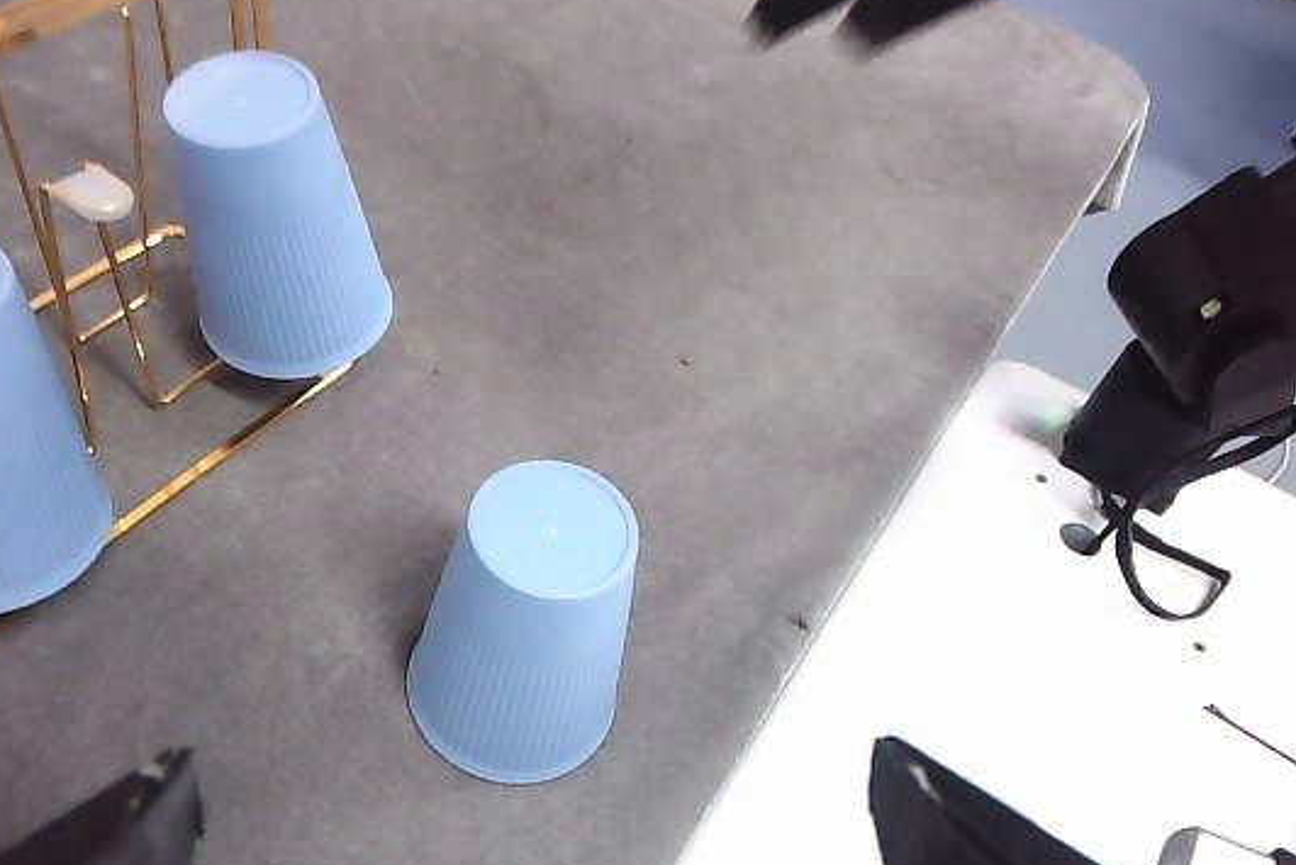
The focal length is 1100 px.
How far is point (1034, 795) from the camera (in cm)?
44.4
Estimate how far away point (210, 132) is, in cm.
39.1
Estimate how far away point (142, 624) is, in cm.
43.4
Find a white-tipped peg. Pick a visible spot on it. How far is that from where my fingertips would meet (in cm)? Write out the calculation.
Where the fingertips would meet: pixel (546, 776), depth ≈ 12.3 cm
White-tipped peg: pixel (96, 188), depth ≈ 36.6 cm
Forward = object depth - fingertip depth = 36.6 - 12.3 = 24.3 cm
Right of the fingertips ≈ -14.6 cm
Down from the fingertips ≈ -13.6 cm
Straight-line distance = √(forward² + right² + down²) = √(24.3² + (-14.6)² + (-13.6)²) = 31.4 cm
